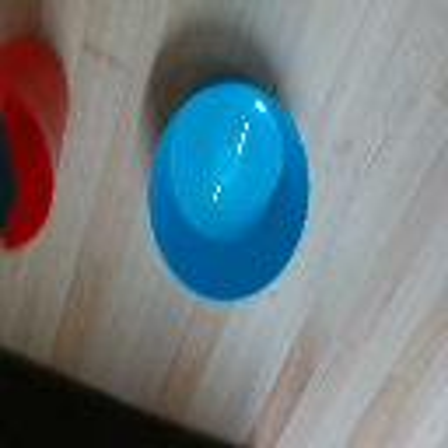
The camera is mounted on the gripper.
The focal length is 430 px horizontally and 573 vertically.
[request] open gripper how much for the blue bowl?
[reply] About 11.6 centimeters
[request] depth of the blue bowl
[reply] About 34.9 centimeters
